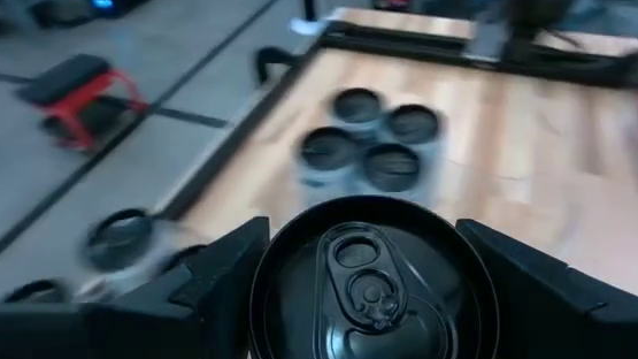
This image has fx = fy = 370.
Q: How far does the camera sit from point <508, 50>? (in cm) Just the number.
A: 62.9
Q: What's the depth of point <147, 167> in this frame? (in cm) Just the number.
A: 182.4
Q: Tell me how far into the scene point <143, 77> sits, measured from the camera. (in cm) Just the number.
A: 239.7
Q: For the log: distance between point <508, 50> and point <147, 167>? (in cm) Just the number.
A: 167.4
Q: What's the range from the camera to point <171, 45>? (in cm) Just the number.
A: 266.5
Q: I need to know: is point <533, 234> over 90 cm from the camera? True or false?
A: false
